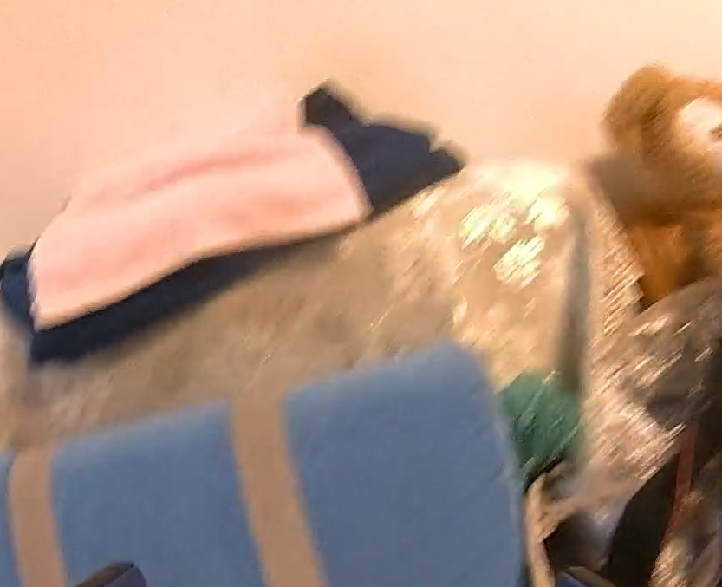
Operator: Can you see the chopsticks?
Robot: no
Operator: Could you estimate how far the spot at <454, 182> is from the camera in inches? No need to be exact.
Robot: 24
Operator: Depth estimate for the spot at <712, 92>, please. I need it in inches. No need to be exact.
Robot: 25
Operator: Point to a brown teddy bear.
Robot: <705, 178>
